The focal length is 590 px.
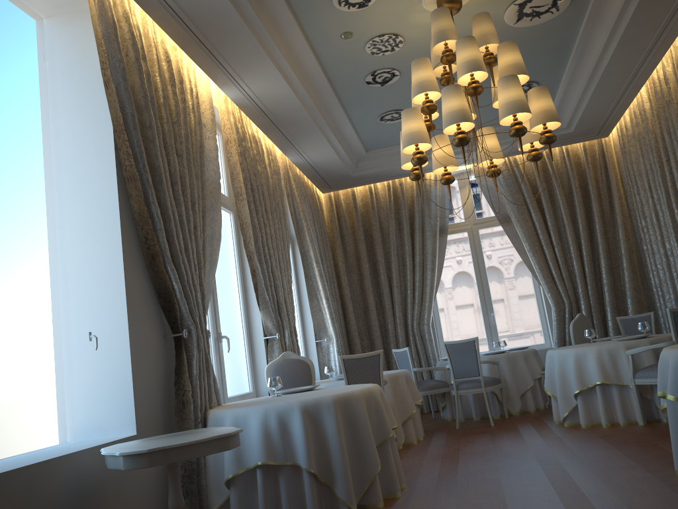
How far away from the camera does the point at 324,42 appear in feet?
20.1

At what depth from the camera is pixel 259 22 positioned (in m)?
5.27

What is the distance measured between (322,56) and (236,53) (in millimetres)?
1141

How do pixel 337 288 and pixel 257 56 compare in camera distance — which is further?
pixel 337 288

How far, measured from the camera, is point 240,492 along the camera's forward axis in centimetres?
414

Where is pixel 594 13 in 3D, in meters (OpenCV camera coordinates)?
(2.71, -2.55, 6.23)

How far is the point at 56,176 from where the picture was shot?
14.6 ft

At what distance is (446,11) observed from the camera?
526 cm

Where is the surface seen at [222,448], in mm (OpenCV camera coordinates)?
(-643, 1065, 3230)

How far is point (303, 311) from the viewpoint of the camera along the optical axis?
30.5 feet

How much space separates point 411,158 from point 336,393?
2.34 meters

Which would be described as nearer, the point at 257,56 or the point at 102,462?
the point at 102,462

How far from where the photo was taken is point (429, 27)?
242 inches

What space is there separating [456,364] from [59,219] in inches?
201

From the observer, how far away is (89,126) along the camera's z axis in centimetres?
446

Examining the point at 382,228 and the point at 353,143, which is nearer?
the point at 353,143

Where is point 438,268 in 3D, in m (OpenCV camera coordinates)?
(1.74, 0.24, 10.23)

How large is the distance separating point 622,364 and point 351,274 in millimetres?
5303

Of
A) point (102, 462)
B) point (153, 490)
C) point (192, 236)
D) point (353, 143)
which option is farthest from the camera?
point (353, 143)

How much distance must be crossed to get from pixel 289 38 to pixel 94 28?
6.82 feet

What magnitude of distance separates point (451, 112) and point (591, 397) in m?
3.64

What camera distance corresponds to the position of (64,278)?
4.31 meters

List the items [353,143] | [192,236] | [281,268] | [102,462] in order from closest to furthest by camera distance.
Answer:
1. [102,462]
2. [192,236]
3. [281,268]
4. [353,143]
